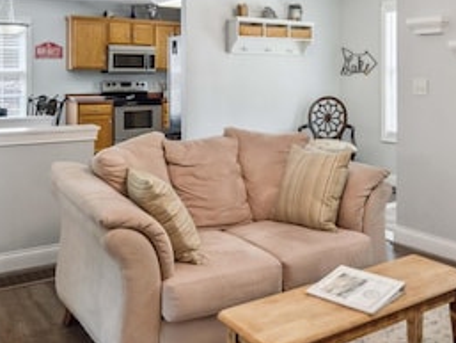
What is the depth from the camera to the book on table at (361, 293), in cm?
208.4
